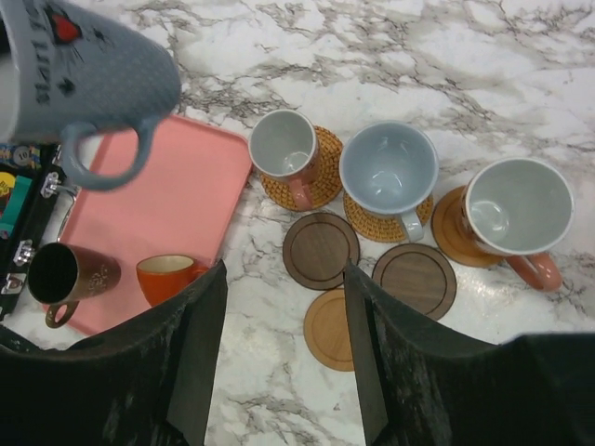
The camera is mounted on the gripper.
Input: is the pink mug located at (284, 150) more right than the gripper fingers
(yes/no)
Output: no
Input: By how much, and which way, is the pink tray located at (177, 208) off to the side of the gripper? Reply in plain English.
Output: The off-center distance of the pink tray located at (177, 208) from the gripper centerline is 5.9 inches to the left.
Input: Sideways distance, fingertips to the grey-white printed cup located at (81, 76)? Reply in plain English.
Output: The lateral offset of the grey-white printed cup located at (81, 76) from the gripper fingertips is 3.6 inches to the left.
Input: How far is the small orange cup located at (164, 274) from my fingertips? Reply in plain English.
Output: Straight-line range from the fingertips to the small orange cup located at (164, 274): 11.1 inches.
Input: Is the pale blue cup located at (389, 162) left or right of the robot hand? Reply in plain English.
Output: Relative to my fingers, the pale blue cup located at (389, 162) is on my right.
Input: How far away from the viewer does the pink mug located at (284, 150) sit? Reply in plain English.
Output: The distance from the camera to the pink mug located at (284, 150) comes out to 16.7 inches.
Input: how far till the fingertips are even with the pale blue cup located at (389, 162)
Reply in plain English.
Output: Looking down the gripper's axis, the fingertips are behind the pale blue cup located at (389, 162) by 8.4 inches.
